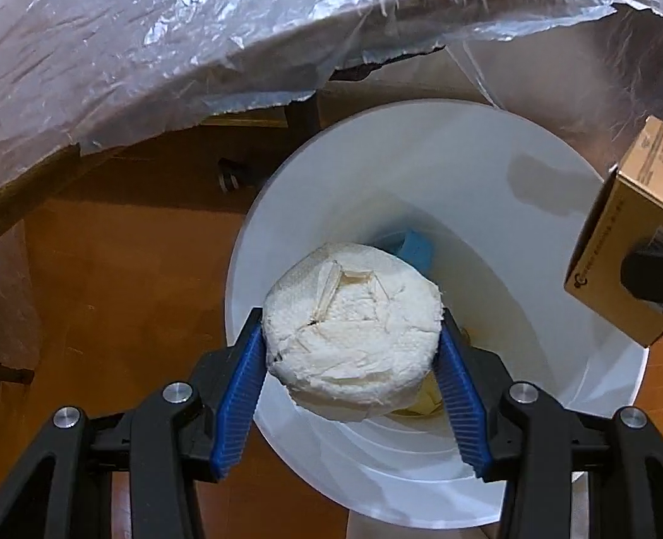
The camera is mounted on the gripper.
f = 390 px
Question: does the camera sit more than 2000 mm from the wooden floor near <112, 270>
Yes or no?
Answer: No.

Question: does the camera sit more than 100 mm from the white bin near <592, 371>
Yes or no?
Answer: Yes.

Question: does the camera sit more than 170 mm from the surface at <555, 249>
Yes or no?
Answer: Yes.

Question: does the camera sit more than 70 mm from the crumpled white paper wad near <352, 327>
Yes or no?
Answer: Yes.

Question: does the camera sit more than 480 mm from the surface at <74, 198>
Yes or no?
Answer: Yes.

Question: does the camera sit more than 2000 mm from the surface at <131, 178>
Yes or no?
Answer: No.

